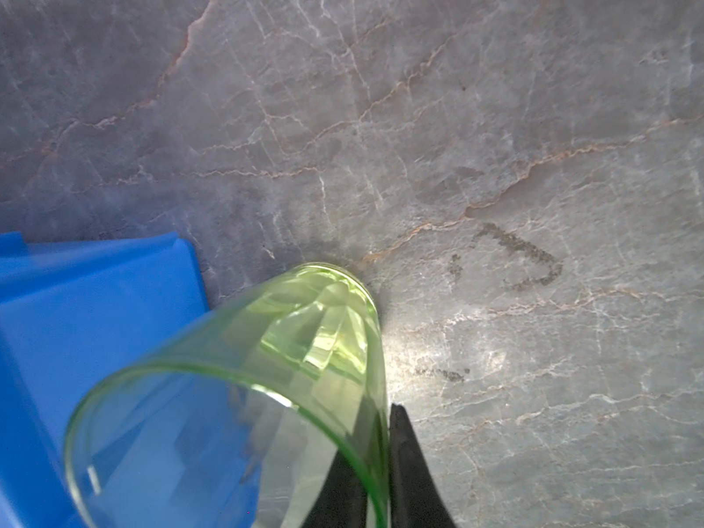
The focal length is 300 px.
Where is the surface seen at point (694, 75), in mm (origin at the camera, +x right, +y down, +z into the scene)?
(125, -64, 94)

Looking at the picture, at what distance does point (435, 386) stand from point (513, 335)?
48 millimetres

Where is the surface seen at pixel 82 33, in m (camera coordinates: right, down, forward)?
(-0.125, -0.102, 0.148)

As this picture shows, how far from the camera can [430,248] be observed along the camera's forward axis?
13.8cm

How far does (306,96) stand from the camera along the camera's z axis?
0.430ft

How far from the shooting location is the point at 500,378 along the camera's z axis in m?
0.149

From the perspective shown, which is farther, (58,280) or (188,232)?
(188,232)

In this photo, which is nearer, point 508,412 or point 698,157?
point 698,157

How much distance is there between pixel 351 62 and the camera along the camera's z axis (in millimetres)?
122

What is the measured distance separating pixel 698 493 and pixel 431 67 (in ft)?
0.787

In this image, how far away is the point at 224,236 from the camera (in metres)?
0.163

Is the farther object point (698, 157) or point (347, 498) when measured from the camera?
point (698, 157)

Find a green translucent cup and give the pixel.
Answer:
[307, 328]

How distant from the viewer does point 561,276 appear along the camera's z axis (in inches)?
4.98

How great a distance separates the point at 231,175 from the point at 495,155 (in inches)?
4.88

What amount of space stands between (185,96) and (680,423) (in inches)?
11.08

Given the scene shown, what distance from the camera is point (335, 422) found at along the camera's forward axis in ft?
0.234

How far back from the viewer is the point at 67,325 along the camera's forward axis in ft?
0.352
